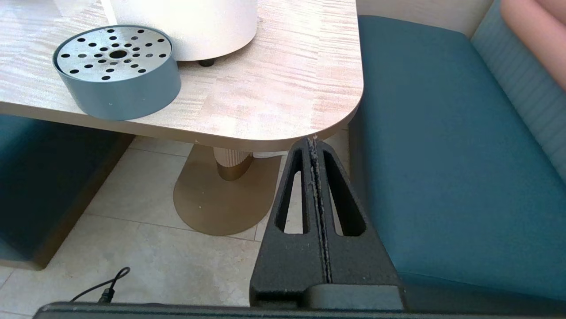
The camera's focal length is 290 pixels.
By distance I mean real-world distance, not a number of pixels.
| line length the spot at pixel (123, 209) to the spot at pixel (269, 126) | 936 millimeters |
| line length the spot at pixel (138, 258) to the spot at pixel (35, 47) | 734 millimeters |
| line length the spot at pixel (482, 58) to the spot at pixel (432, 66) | 282 millimeters |
